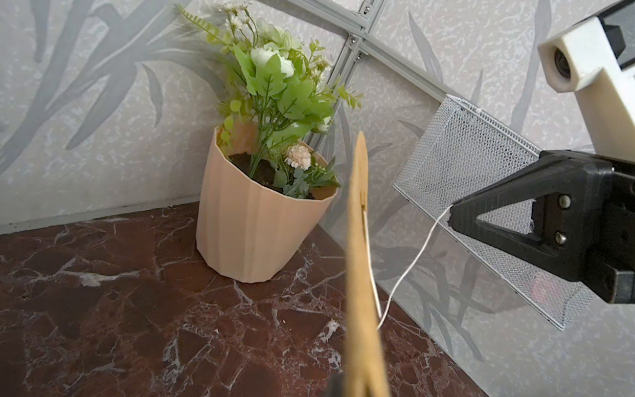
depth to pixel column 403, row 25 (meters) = 0.695
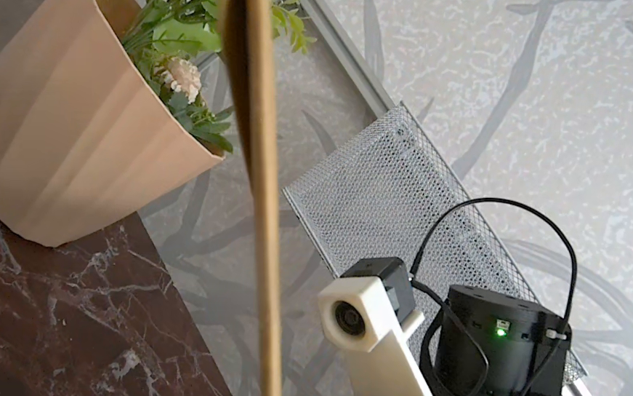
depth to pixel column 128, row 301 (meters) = 0.528
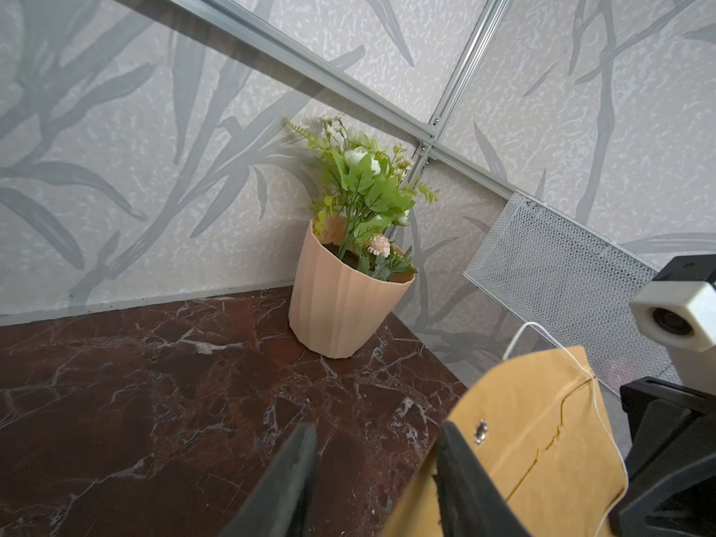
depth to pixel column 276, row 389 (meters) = 0.449
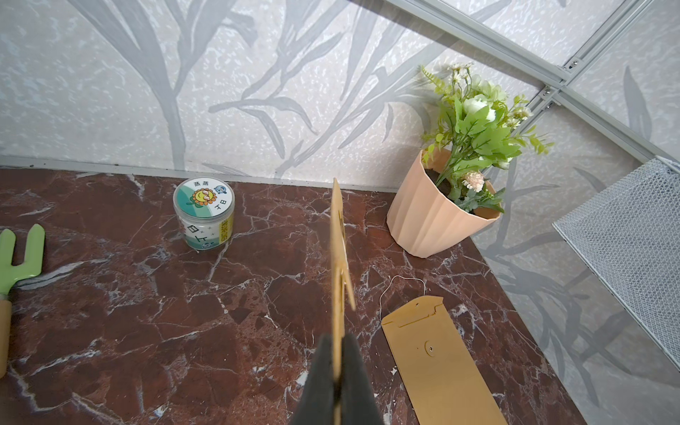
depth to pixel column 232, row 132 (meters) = 0.481
